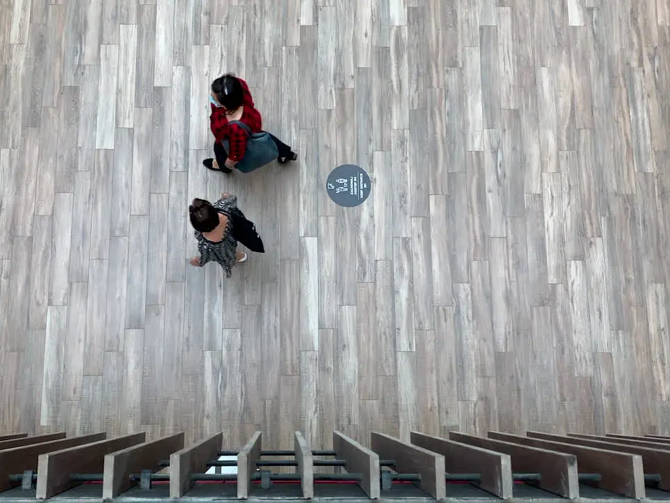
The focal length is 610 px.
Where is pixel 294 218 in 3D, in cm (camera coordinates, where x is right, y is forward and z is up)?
(-28, 419, 23)

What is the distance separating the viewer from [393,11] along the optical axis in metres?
4.57

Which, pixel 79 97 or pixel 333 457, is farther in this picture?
pixel 79 97

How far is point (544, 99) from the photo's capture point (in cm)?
453

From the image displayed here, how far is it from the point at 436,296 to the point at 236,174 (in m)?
1.61

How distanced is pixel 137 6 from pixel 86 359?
2564mm

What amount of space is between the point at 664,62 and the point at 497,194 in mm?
1658

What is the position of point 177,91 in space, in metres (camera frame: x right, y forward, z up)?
(-1.13, 4.33, 1.14)

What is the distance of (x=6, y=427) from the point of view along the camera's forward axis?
3773 mm

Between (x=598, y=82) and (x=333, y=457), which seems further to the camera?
(x=598, y=82)

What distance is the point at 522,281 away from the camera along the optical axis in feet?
13.9

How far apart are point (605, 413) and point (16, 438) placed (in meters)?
3.49

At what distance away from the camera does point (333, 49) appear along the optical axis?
446cm

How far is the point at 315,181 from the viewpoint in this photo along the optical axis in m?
4.26

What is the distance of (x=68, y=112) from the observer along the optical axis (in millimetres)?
4240

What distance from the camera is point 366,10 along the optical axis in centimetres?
455

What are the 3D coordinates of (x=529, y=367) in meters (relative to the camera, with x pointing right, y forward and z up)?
(1.27, 4.11, -0.76)

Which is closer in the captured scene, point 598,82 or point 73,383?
point 73,383

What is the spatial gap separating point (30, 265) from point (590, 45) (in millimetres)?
4291

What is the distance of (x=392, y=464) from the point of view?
2224 mm

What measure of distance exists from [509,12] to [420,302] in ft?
7.56
